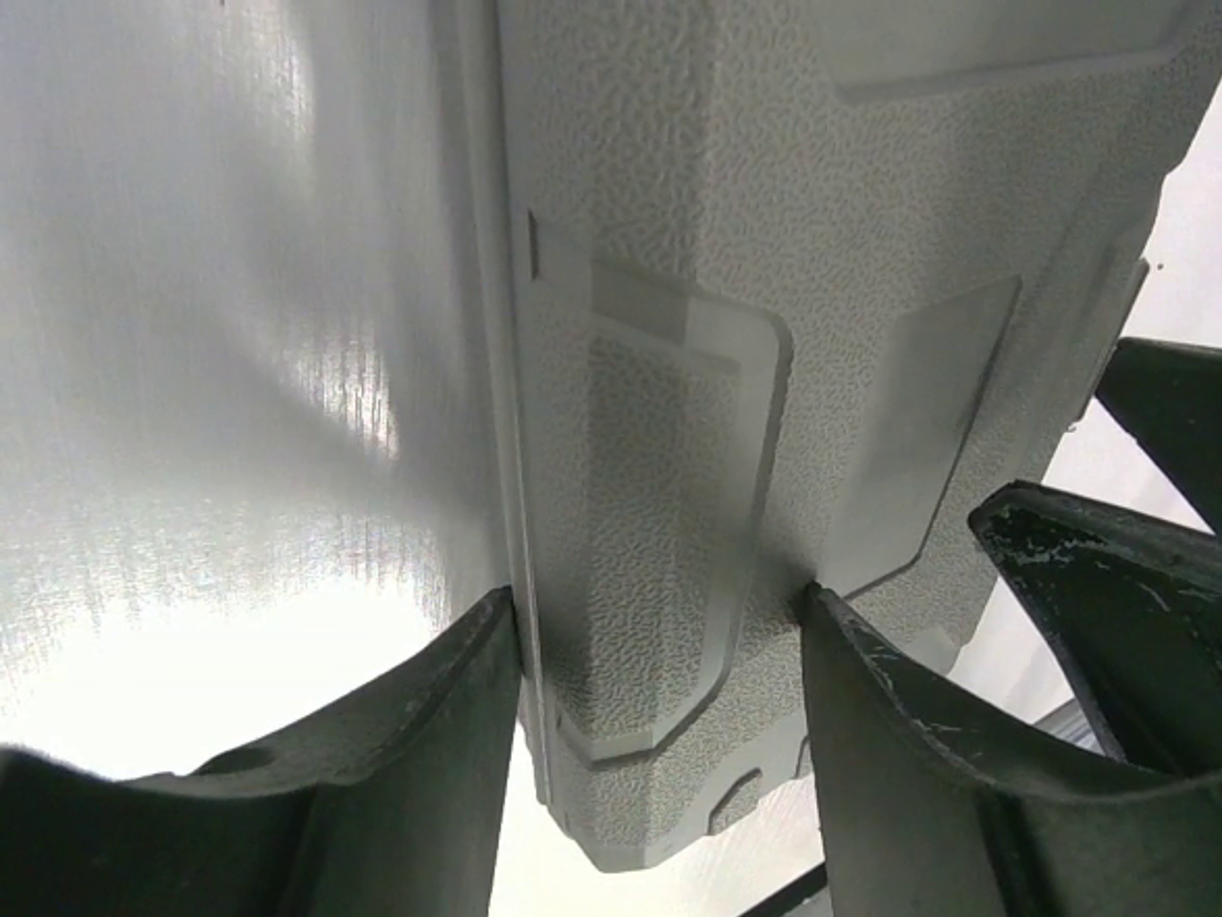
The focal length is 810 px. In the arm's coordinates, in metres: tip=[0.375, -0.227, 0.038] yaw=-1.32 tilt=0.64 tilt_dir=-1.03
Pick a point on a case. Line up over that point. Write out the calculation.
Case: at (707, 398)
Spot straight below the gripper: (659, 580)
Offset right in the picture ≈ -0.007 m (as if seen from straight overhead; perspective puts the point's pixel right of the landing spot)
Offset up in the picture ≈ 0.057 m
Picture right, in the arm's axes = (cos(yaw), sin(yaw)) = (cos(-1.32), sin(-1.32)) = (0.248, -0.969)
Picture up, in the arm's axes = (-sin(yaw), cos(yaw)) = (0.969, 0.248)
Move = offset right × picture right + offset up × picture up = -0.007 × (0.248, -0.969) + 0.057 × (0.969, 0.248) = (0.053, 0.021) m
Target = tip + move = (0.375, -0.227) + (0.053, 0.021) = (0.428, -0.206) m
Distance to move = √(0.053² + 0.021²) = 0.057 m
Lined up to begin with (within 0.02 m)? 0.057 ≥ 0.02, so no
